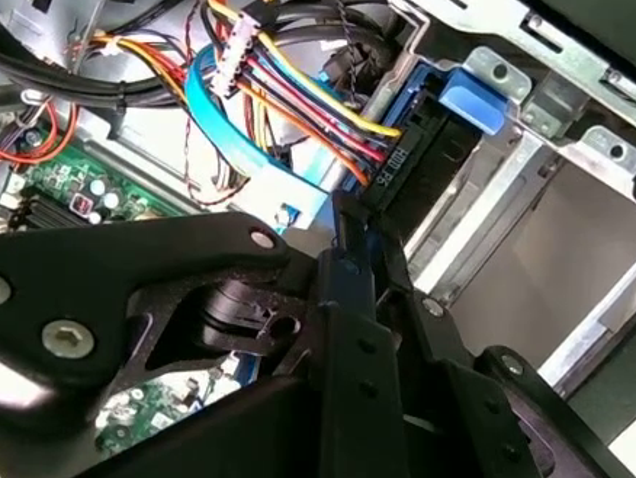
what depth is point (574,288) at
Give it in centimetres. about 20.3 centimetres
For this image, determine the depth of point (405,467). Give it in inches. about 2.8 inches
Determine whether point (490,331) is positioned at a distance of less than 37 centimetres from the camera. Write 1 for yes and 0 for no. 1
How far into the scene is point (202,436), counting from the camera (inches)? about 2.9 inches
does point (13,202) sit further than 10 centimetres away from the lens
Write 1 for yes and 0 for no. 1
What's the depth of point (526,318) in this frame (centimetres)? about 23.0 centimetres
